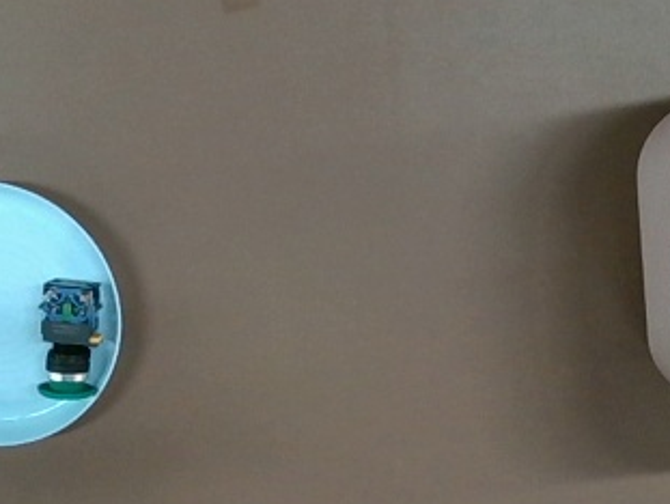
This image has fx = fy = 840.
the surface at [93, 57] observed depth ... 55 cm.
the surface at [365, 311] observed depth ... 57 cm.
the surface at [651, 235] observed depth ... 52 cm.
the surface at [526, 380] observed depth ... 58 cm.
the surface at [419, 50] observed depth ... 55 cm.
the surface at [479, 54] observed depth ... 56 cm.
